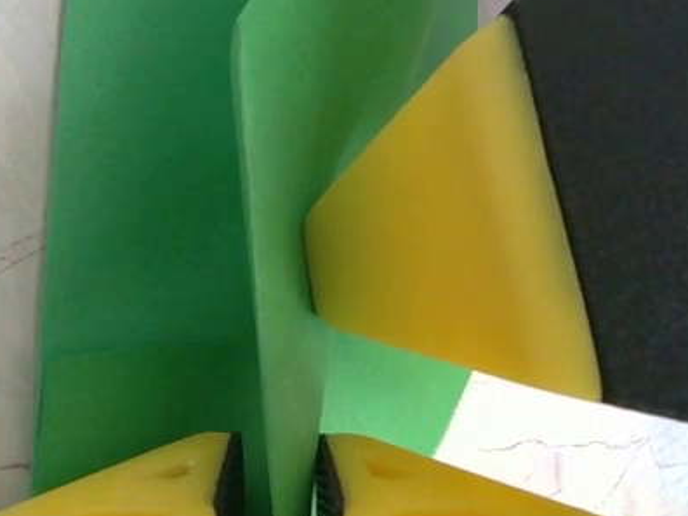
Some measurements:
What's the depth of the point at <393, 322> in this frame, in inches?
The point at <393, 322> sits about 3.0 inches away.
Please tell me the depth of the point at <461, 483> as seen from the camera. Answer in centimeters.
That's 7.7 centimeters.
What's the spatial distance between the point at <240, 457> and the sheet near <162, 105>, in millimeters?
Straight line: 48 millimeters.
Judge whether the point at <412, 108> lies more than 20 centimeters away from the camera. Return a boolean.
False
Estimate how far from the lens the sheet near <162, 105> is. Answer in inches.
3.6 inches, roughly.
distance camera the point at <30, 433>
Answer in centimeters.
About 8.0 centimeters.
